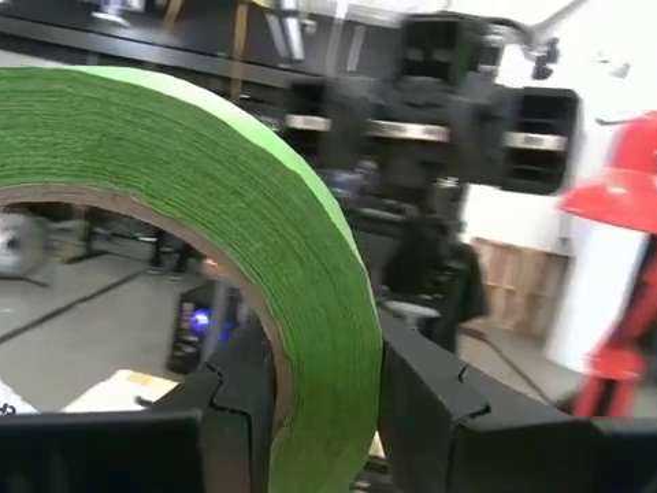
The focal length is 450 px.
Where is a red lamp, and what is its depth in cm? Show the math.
Location: (628, 199)
Opposite edges: (619, 226), (644, 116)
Apparent size = sqrt((644 - 619)**2 + (226 - 116)**2) = 113 px
True size ~ 13.1 cm
Depth = focal length * true size / apparent size = 450 * 13.1 / 113 = 52.2 cm
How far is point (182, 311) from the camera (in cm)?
256.8
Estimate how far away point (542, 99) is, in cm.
25.7
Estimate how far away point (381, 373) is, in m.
0.090
